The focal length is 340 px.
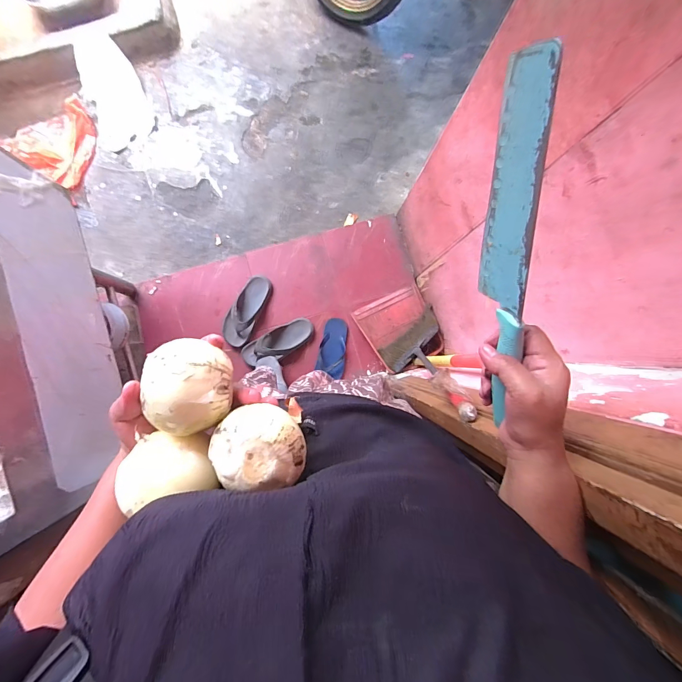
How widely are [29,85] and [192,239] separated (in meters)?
0.84

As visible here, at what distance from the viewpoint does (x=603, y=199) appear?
1.616 feet

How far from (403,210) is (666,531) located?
48.34 inches

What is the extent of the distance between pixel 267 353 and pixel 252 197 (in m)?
0.65

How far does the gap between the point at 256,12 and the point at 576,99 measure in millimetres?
1601

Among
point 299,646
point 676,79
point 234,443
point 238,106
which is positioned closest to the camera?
point 299,646

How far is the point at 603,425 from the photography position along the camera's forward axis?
1.099 feet

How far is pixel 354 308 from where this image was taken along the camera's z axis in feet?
4.36

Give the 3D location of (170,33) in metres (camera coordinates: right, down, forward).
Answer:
(-0.685, -1.237, 1.388)

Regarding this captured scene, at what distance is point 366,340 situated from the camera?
131.2 centimetres

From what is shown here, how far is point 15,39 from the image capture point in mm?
1306

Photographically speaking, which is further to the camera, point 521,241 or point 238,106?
point 238,106

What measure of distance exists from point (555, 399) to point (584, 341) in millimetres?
407

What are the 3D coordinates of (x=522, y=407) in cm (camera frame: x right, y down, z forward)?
(14.5, 5.4, 27.6)

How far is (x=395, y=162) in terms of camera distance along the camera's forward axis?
4.724ft

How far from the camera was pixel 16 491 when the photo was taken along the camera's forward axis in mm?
576

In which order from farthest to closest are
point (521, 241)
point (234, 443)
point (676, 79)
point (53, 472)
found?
point (53, 472), point (676, 79), point (521, 241), point (234, 443)

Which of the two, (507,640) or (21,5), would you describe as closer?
(507,640)

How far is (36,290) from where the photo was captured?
2.366 ft

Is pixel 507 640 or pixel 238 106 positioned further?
pixel 238 106

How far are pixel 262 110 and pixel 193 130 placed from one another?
0.29 meters

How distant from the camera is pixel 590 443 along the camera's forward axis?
311 mm

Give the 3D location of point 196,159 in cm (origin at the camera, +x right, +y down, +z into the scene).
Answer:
(-58.7, -73.9, 140.6)
